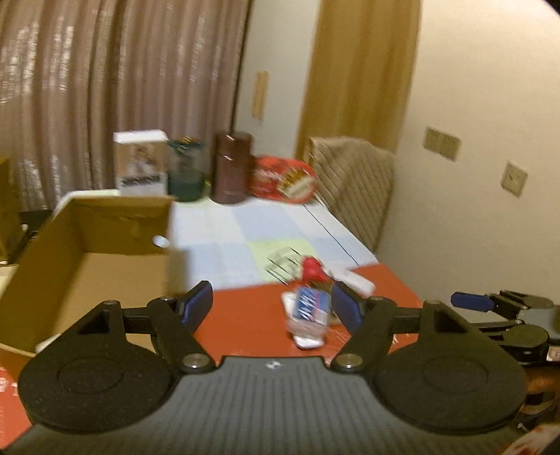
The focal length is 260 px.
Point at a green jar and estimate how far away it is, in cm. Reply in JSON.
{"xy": [185, 175], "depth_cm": 66.1}
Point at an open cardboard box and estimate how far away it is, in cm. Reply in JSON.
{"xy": [87, 245], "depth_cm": 42.8}
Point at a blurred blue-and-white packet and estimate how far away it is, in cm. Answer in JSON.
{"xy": [309, 307], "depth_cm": 37.0}
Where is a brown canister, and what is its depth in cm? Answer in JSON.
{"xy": [231, 168], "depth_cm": 68.3}
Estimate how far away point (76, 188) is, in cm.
131.7
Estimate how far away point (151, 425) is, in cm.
3.6
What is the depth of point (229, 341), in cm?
34.8
